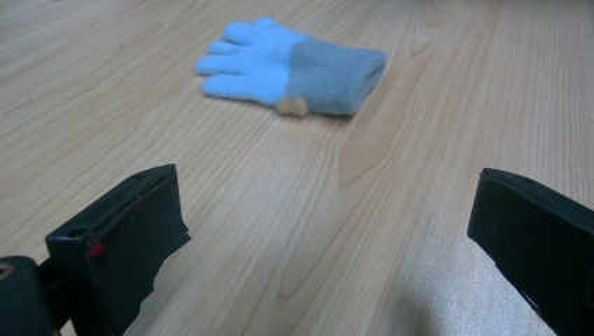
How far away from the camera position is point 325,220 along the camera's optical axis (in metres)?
0.14

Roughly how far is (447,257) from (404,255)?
0.056ft

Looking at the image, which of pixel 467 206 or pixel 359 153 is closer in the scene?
pixel 467 206

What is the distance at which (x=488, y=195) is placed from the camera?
0.08 m

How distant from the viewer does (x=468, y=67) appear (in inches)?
8.01

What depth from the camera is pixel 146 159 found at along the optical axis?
0.17m

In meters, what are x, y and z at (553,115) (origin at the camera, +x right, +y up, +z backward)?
(0.145, 0.030, -0.170)

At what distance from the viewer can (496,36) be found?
228 mm

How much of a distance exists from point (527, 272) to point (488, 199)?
1.9 centimetres

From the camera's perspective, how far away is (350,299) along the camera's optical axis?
0.11 meters

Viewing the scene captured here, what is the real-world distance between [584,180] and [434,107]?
0.255 ft

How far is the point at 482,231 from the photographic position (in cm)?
8.5

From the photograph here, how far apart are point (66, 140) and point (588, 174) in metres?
0.28

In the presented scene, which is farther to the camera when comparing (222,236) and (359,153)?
(359,153)

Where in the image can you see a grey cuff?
[294, 66]

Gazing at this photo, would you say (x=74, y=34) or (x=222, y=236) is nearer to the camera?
(x=222, y=236)

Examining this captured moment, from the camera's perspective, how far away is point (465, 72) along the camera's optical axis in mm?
201

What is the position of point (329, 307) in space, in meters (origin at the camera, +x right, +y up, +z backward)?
(0.012, -0.051, -0.112)
